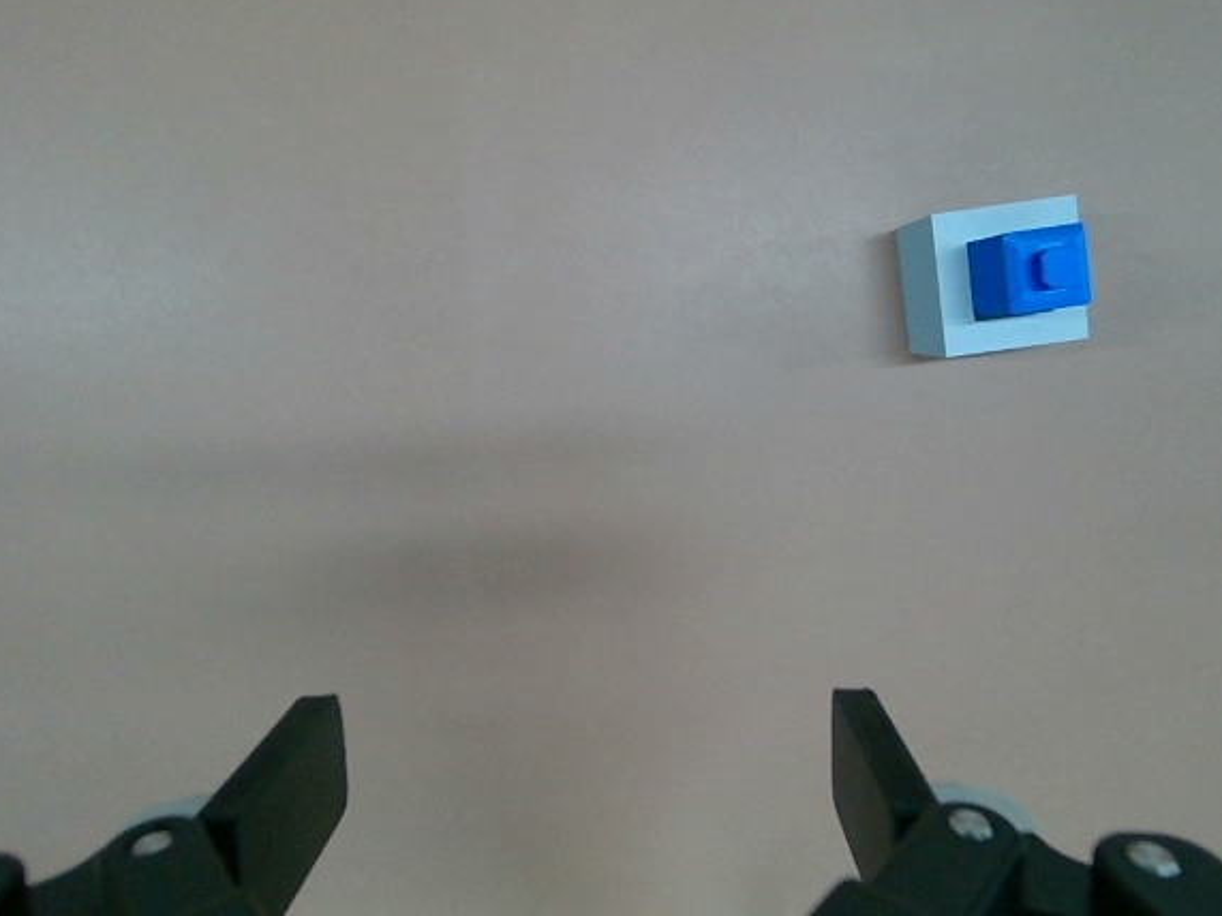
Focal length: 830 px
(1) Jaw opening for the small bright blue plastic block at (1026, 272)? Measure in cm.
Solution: 4.4
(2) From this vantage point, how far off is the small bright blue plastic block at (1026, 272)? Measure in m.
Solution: 0.457
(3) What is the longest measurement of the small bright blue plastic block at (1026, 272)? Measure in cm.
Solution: 6.9
